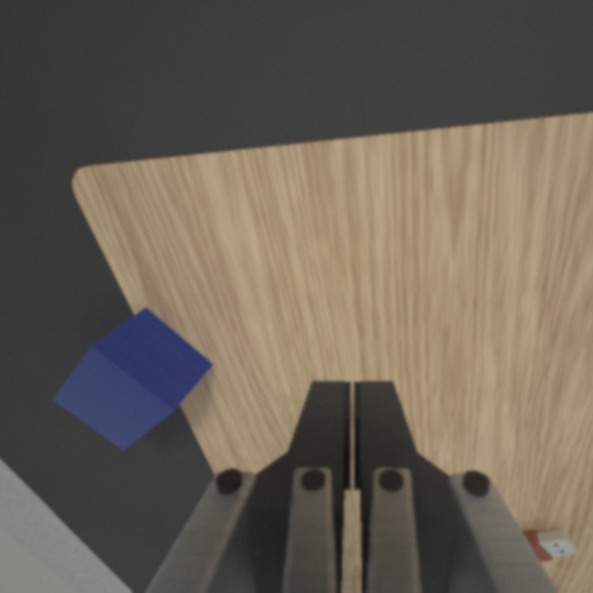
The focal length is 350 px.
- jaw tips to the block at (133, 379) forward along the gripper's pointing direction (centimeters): 3
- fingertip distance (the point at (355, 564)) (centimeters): 19
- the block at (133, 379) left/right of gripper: left
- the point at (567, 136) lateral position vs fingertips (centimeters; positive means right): +5
